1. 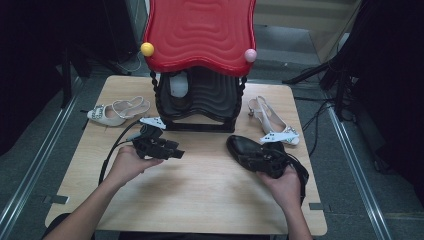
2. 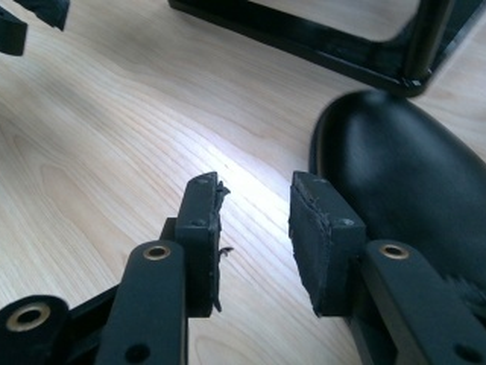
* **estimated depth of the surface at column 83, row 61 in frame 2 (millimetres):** 335
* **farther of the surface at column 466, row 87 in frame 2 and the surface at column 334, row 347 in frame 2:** surface at column 466, row 87 in frame 2
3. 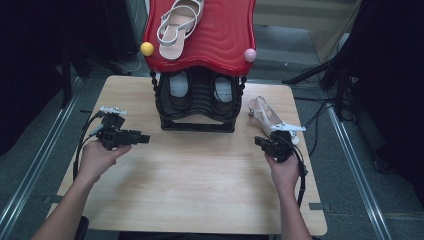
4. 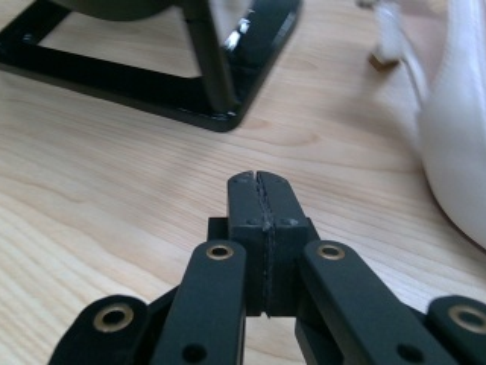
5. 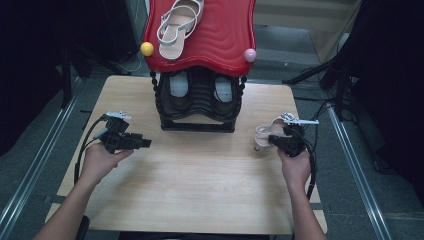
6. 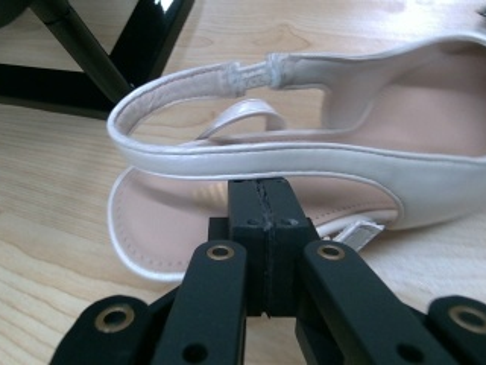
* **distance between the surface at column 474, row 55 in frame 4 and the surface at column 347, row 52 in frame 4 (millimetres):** 112
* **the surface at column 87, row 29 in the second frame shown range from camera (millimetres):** 361
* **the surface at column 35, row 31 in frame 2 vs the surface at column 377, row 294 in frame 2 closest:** surface at column 377, row 294 in frame 2
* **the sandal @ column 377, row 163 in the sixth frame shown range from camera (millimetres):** 103
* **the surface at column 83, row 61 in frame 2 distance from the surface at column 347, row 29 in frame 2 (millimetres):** 258
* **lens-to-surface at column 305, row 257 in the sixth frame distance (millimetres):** 72
